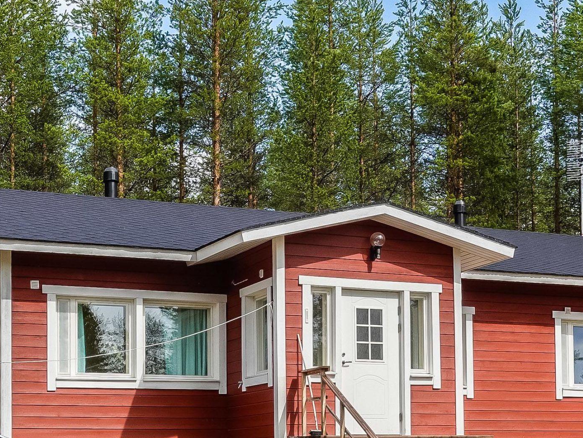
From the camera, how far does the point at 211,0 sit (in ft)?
92.7

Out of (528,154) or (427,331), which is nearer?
(427,331)

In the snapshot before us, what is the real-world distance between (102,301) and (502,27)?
23139 mm

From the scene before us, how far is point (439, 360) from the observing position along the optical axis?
13.5 metres

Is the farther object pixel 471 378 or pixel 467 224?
pixel 467 224

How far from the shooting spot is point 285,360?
12622mm

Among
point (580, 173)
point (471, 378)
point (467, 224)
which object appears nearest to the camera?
point (471, 378)

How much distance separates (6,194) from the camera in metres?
15.5

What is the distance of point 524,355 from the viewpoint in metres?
16.4

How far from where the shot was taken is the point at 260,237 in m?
12.5

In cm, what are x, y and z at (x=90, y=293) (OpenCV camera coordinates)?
(-282, 104, 1360)

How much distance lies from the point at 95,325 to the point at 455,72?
1842cm

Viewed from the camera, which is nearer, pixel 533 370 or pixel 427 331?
pixel 427 331

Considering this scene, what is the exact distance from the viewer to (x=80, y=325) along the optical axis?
44.6ft

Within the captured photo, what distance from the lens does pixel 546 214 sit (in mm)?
33187

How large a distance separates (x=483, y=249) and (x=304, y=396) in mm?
3427

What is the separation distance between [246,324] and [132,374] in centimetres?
175

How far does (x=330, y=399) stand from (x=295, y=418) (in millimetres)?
509

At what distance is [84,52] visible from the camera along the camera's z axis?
2823 cm

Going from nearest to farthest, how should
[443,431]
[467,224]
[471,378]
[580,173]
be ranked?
[443,431] < [471,378] < [580,173] < [467,224]

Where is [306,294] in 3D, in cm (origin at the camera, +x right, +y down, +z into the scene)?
(19, 100, 1286)

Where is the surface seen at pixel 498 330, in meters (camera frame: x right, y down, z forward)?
(3.51, 1.88, 16.30)

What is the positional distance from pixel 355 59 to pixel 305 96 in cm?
451
